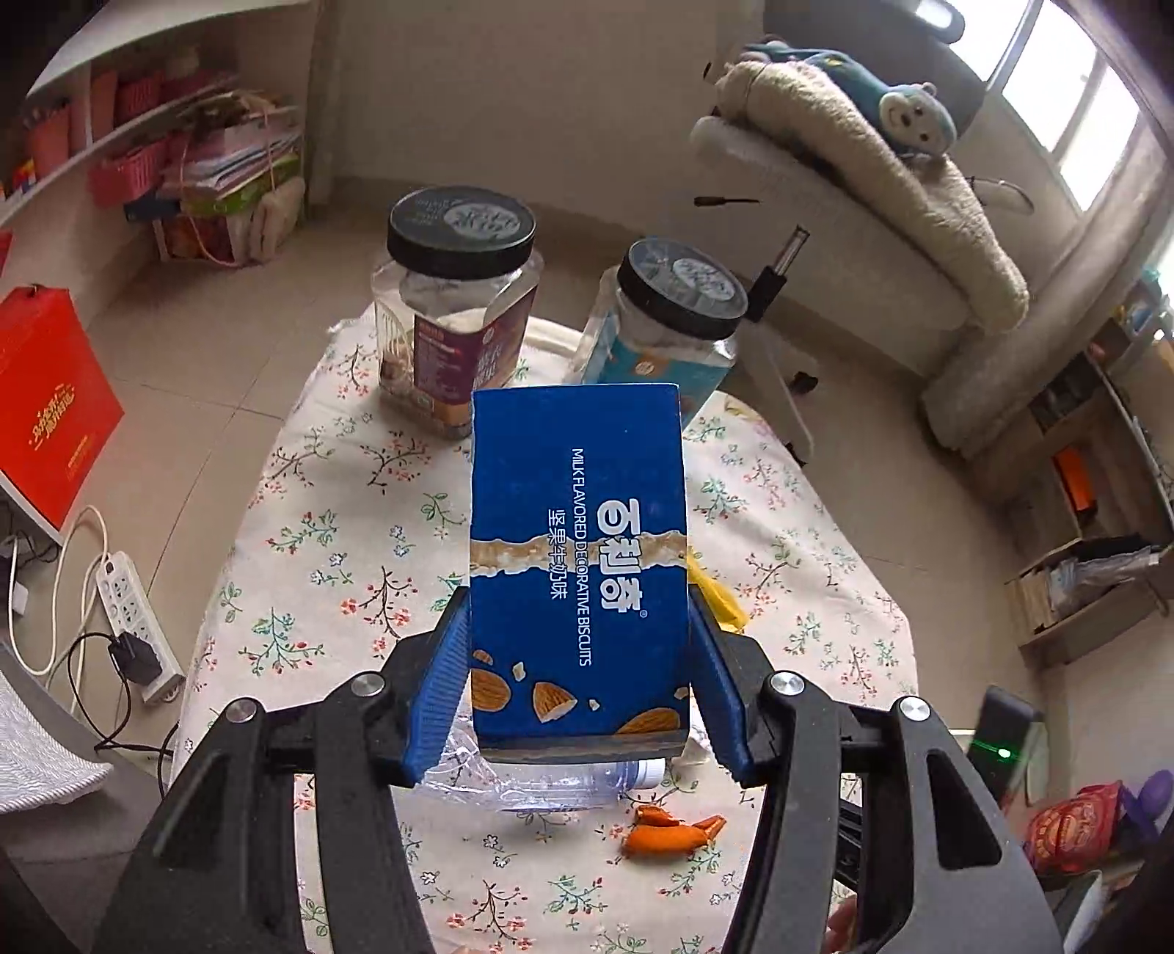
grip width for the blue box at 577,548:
52mm.
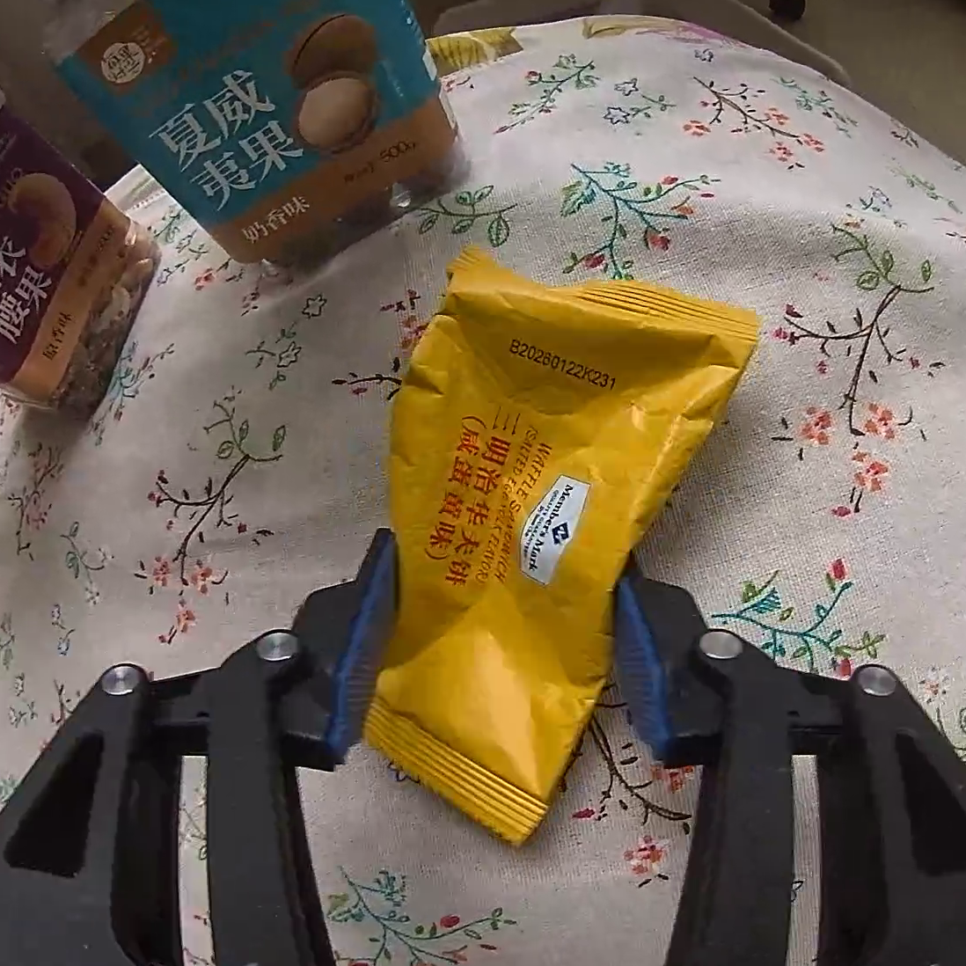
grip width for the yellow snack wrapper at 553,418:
53mm.
